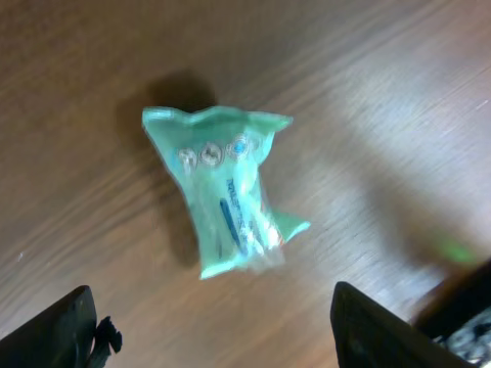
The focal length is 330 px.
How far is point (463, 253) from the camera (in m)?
0.358
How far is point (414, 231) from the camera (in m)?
0.319
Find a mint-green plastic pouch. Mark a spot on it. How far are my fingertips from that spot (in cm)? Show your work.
Where the fingertips would meet: at (212, 302), depth ≈ 9.5 cm
Mint-green plastic pouch: at (213, 142), depth ≈ 17.7 cm
Ahead = object depth - fingertip depth = 17.7 - 9.5 = 8.2 cm
Right of the fingertips ≈ -0.1 cm
Down from the fingertips ≈ -5.6 cm
Distance = √(ahead² + right² + down²) = √(8.2² + (-0.1)² + (-5.6)²) = 9.9 cm
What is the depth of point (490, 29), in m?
0.263
